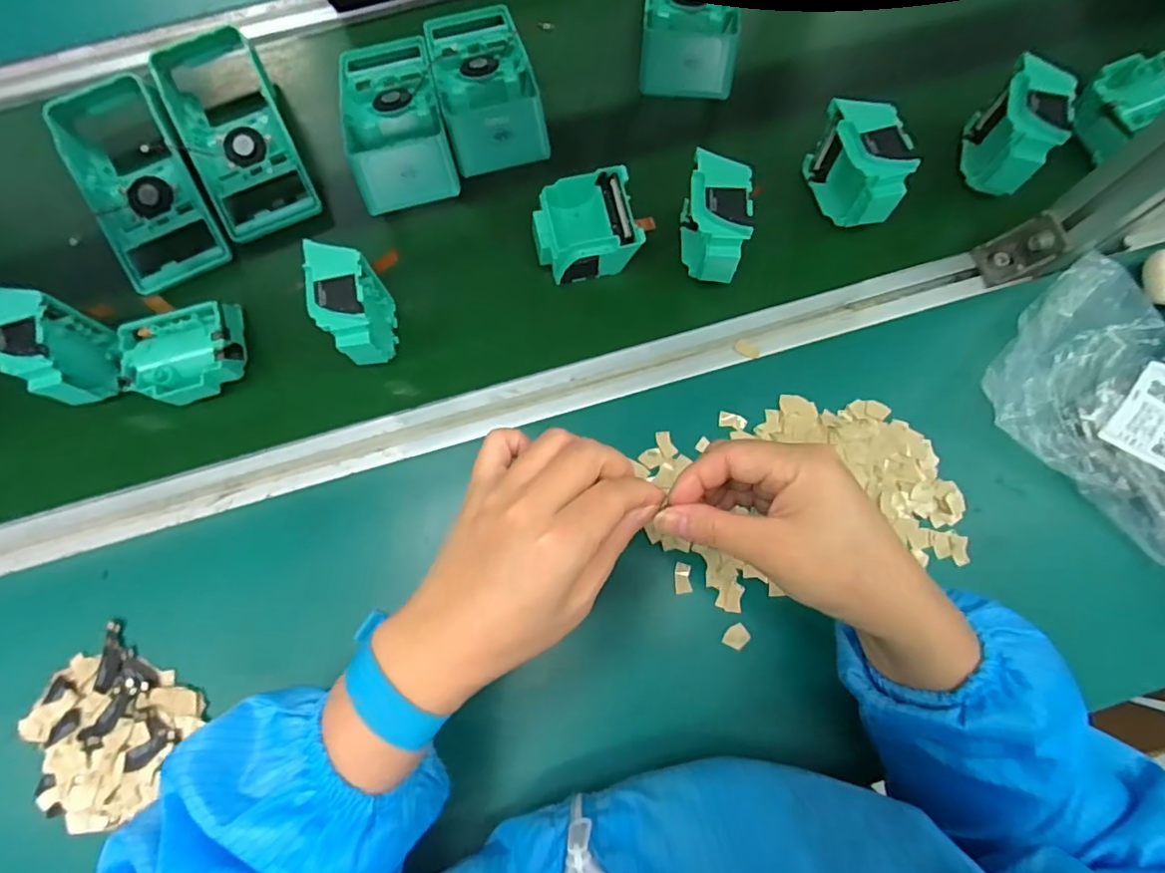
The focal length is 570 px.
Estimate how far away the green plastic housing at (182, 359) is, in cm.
44.5
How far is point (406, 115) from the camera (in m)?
0.464
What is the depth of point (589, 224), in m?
0.443
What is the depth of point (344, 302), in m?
0.408
